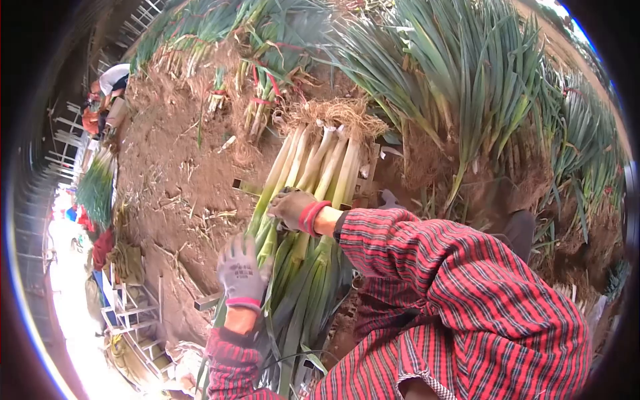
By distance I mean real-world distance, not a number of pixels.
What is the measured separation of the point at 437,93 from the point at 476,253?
2.365 feet

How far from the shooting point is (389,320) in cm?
38.6

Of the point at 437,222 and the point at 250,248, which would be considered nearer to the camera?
the point at 437,222

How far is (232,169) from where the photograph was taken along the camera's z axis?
39.72 inches

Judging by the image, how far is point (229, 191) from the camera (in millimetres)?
1000

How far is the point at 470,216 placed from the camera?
710 mm

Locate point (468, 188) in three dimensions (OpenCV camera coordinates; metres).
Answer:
(0.564, -0.097, 0.672)

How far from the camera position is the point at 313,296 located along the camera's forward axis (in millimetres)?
442

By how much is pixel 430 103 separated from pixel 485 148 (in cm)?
29.2

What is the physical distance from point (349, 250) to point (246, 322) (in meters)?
0.22

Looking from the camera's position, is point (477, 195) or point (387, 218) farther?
point (477, 195)

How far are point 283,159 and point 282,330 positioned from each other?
473 mm

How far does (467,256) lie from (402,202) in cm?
63.7

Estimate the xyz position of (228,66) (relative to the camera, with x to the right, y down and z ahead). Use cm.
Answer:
(-51.9, -77.0, 77.8)

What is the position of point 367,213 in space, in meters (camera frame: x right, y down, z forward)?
(0.064, 0.001, 0.327)

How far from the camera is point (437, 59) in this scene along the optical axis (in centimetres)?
49.3

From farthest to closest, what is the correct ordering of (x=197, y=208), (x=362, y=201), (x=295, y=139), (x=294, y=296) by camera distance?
(x=197, y=208), (x=362, y=201), (x=295, y=139), (x=294, y=296)

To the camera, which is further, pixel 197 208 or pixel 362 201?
pixel 197 208

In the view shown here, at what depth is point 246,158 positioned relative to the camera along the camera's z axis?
0.99m

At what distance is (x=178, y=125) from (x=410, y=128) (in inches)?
64.79

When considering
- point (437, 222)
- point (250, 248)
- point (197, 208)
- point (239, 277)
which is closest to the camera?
point (437, 222)

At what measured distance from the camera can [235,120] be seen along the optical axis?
3.346 feet

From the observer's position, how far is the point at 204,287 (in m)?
0.95
